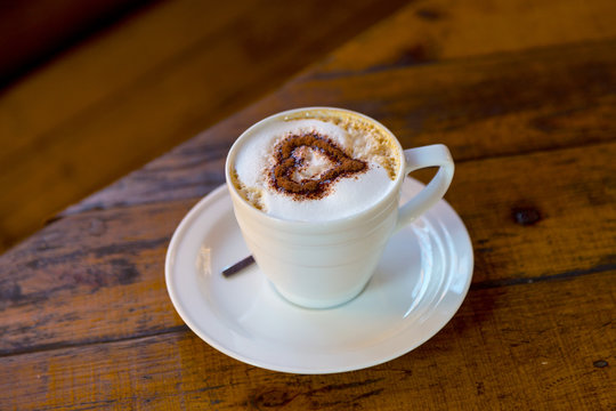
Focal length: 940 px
closest to lens, the coffee cup located at (325, 199) or the spot at pixel (19, 284): the coffee cup located at (325, 199)
the white saucer observed depth: 457 millimetres
more distant: the spot at pixel (308, 219) or the spot at pixel (415, 89): the spot at pixel (415, 89)
depth at the white ceramic cup located at (334, 242): 427 millimetres
depth of the spot at pixel (331, 341): 452 millimetres
line length the spot at pixel (415, 89) to the coffee cup located at (325, 199): 200 millimetres
